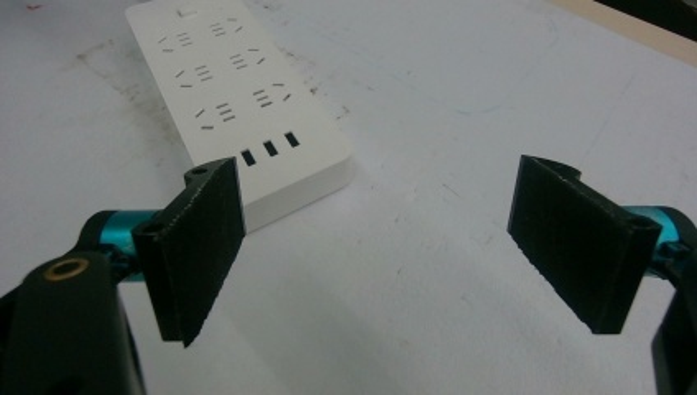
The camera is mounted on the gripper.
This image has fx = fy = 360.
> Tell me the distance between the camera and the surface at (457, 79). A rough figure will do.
The photo places the surface at (457, 79) at a depth of 30 cm.
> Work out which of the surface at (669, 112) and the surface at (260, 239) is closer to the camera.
Of the surface at (260, 239) and the surface at (669, 112), the one nearer the lens is the surface at (260, 239).
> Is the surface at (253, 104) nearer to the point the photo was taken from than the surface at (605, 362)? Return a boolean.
False
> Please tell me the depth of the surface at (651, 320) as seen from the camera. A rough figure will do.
The surface at (651, 320) is at a depth of 20 cm.
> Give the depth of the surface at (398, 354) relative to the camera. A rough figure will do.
The camera's distance to the surface at (398, 354) comes out to 18 cm.
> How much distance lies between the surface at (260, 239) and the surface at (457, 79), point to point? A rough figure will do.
Measured point to point, the surface at (260, 239) and the surface at (457, 79) are 21 cm apart.
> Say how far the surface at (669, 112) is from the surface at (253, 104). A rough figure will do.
distance from the surface at (669, 112) to the surface at (253, 104) is roughly 32 cm
